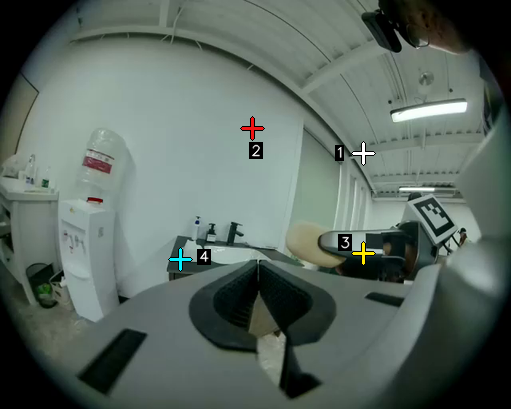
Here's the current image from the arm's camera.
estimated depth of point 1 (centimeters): 200
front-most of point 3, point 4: point 3
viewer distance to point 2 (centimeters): 105
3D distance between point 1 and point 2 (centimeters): 257
